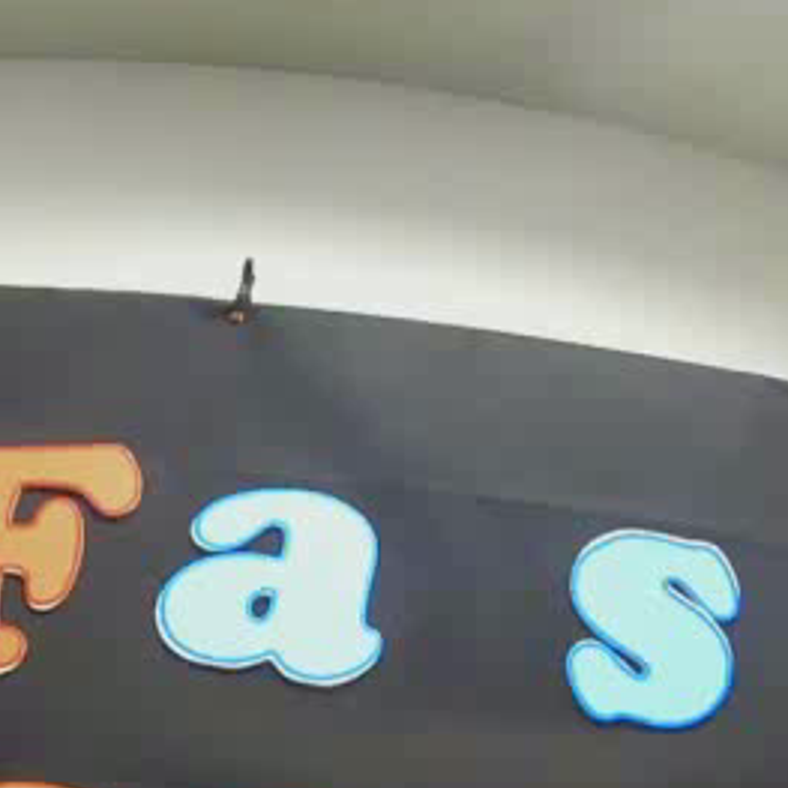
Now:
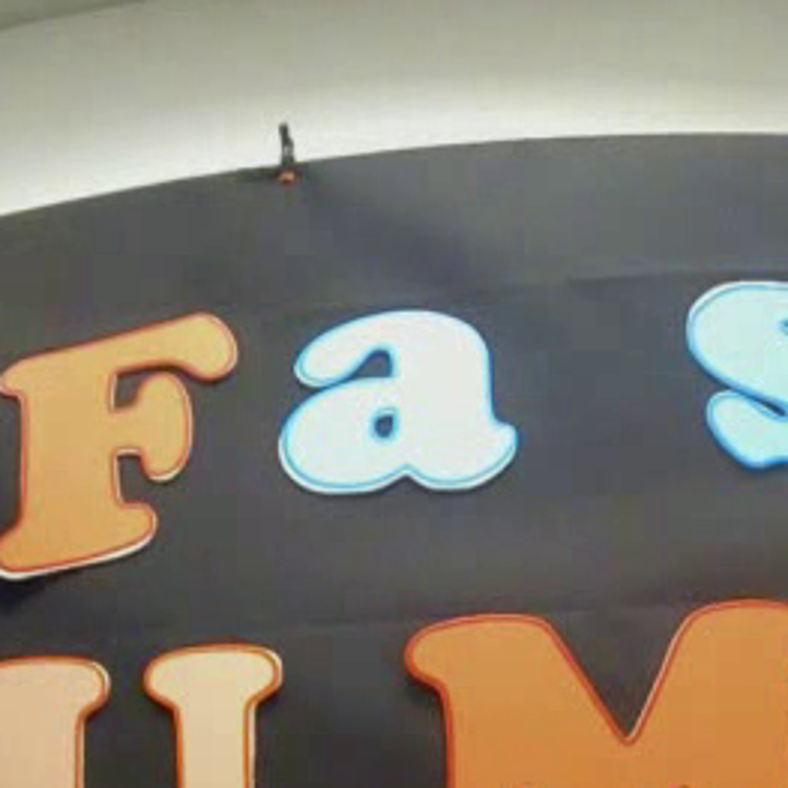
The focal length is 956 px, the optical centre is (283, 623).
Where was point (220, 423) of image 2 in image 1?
[107, 564]
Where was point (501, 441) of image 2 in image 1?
[366, 646]
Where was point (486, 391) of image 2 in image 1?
[365, 592]
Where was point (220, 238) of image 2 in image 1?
[156, 366]
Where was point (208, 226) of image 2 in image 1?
[148, 350]
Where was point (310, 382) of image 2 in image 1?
[202, 543]
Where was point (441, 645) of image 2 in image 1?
out of view
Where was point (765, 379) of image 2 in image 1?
[633, 634]
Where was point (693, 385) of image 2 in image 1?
[562, 627]
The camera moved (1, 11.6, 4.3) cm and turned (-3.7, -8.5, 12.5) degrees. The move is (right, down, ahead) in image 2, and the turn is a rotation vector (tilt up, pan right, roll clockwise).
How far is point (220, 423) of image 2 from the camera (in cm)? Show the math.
Match in image 1: (107, 564)
Lens distortion: too large to triangulate
Depth ≈ 90.3 cm
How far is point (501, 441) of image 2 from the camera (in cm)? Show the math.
Match in image 1: (366, 646)
Lens distortion: too large to triangulate
Depth ≈ 81.9 cm
